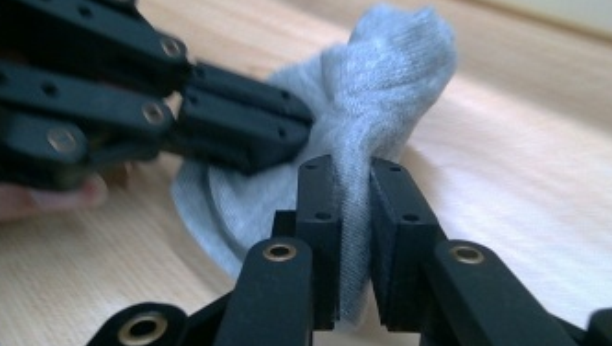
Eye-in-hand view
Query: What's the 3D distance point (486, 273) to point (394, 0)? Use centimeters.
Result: ~16.3 cm
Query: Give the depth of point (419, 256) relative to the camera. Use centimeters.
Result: ~7.1 cm
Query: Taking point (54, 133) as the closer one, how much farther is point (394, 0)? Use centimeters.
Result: ~9.9 cm
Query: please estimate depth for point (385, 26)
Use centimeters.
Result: ~9.3 cm
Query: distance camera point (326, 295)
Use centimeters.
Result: ~7.7 cm
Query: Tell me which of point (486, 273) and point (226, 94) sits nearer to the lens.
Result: point (486, 273)
